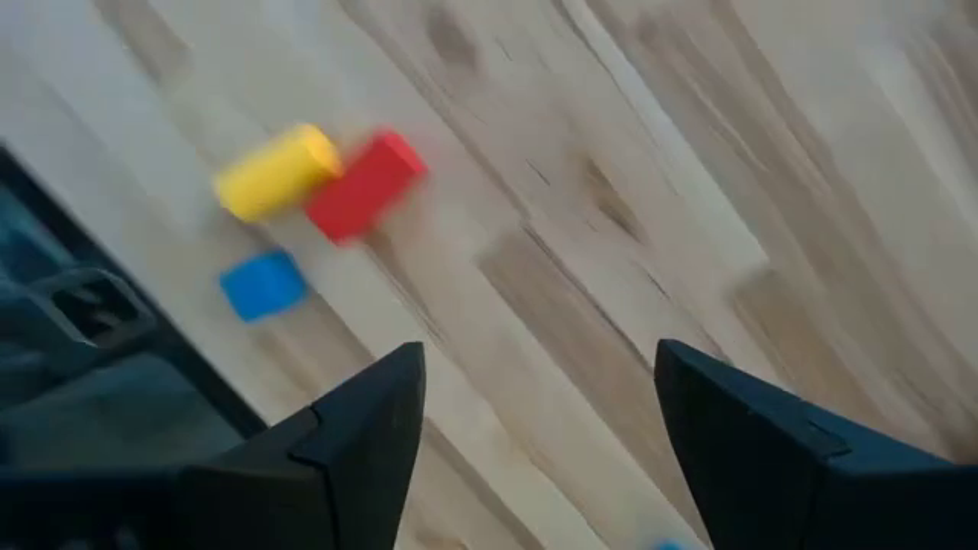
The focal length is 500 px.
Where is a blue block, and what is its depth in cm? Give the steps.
Pixel: (263, 283)
Edge pixels: (251, 260), (277, 312)
Size in pixels = √((277 - 251)² + (312 - 260)²) = 58 px
True size ≈ 3.2 cm
Distance from the camera = focal length × true size / size in pixels = 500 × 3.2 / 58 = 27.6 cm
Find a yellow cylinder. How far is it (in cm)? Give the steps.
Pixel: (294, 165)
Edge pixels: (227, 207), (331, 142)
Size in pixels = √((331 - 227)² + (207 - 142)²) = 123 px
True size ≈ 6.6 cm
Distance from the camera = focal length × true size / size in pixels = 500 × 6.6 / 123 = 26.8 cm
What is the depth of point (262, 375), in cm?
32.3
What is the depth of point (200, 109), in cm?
28.5
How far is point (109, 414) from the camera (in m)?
0.331
